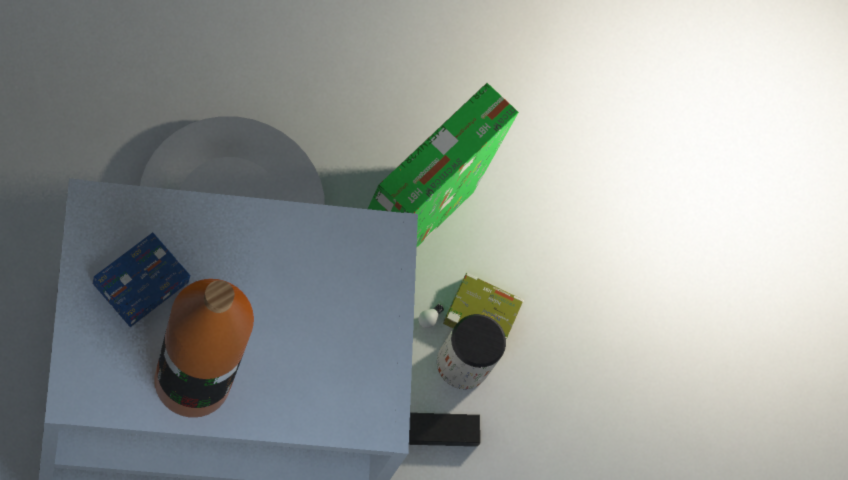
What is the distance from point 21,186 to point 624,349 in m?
0.854

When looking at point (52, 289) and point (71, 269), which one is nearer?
point (71, 269)

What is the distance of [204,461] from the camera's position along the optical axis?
273.6 cm

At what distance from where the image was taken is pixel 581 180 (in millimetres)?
3182

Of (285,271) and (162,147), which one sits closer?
(285,271)

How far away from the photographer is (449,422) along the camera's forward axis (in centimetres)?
300.0

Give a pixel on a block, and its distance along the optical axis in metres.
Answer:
[444, 429], 2.996 metres

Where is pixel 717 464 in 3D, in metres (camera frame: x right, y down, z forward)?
(0.402, 0.308, 3.072)

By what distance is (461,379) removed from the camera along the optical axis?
2.999 meters

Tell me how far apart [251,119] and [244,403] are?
62.8 centimetres

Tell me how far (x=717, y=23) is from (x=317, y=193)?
675mm

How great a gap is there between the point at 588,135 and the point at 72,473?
88.3 cm

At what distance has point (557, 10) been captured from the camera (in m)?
3.269

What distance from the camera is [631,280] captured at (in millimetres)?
3143

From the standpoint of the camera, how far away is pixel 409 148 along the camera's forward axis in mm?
3149

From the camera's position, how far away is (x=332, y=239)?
2.670 meters

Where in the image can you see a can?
(471,351)

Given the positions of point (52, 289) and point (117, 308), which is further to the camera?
point (52, 289)

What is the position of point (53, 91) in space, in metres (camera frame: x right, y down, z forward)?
(-0.509, -0.204, 3.080)
